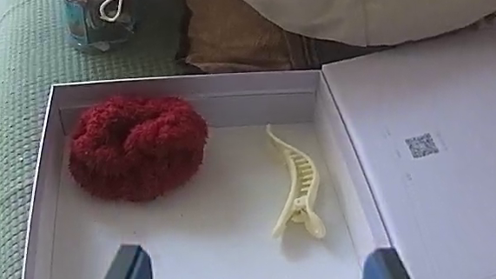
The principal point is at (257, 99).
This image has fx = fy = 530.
1. What are the camera-frame x, y, z coordinates of the red fluffy scrunchie, in millimeters? The axes are x right, y up, z backward.
[-87, -23, -383]
